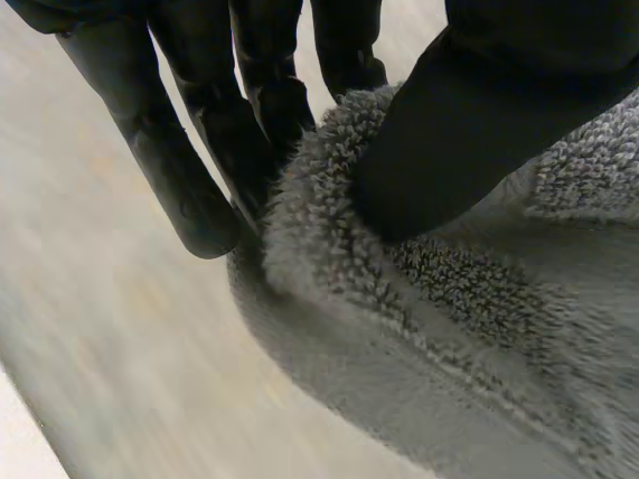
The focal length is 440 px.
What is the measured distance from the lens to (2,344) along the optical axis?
539mm

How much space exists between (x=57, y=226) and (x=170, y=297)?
166mm

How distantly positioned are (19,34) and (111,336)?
40.0cm

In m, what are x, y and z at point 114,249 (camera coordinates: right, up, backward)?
(-0.255, -0.012, -0.552)

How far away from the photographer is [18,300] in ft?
1.78

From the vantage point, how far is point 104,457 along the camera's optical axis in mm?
533

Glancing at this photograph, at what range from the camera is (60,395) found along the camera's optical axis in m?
0.54

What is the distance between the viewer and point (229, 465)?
536 mm

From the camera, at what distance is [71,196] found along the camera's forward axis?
555 millimetres

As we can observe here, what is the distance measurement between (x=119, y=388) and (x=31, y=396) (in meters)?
0.10

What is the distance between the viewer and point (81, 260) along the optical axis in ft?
1.80

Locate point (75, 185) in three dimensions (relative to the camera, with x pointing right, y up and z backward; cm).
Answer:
(-30.6, 6.8, -55.6)

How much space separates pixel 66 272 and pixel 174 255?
13.4cm

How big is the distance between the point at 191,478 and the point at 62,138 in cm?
45.5

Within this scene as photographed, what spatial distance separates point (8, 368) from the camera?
0.54 m

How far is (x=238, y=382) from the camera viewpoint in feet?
1.78

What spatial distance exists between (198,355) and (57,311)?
7.17 inches

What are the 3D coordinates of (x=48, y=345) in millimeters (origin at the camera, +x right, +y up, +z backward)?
(-333, -131, -541)
